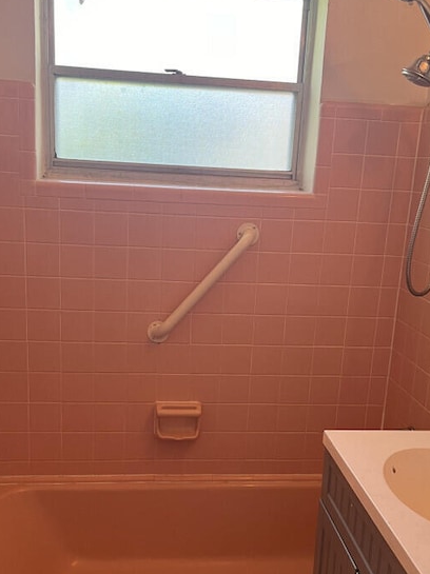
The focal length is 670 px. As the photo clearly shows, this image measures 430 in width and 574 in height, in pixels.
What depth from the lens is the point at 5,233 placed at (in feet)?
7.41

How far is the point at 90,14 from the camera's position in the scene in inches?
91.6

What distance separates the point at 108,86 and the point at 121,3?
267mm

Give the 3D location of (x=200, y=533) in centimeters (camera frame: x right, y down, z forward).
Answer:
(-5, 92, 243)

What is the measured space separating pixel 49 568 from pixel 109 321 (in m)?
0.89

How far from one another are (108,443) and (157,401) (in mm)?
242

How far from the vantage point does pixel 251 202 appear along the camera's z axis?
234 centimetres

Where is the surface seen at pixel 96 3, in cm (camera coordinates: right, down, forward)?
(-39, -93, 232)

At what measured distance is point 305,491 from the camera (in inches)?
97.0

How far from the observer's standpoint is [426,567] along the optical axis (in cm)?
105

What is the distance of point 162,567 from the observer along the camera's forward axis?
2377 millimetres

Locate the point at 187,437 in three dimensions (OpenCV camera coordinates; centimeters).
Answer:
(-10, 55, 243)

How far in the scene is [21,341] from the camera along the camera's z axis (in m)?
2.32

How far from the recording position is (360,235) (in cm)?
242

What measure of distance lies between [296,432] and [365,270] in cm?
66

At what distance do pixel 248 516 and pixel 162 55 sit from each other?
5.48 feet

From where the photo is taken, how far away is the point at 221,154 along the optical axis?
2.45 m

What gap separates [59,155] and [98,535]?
4.47ft
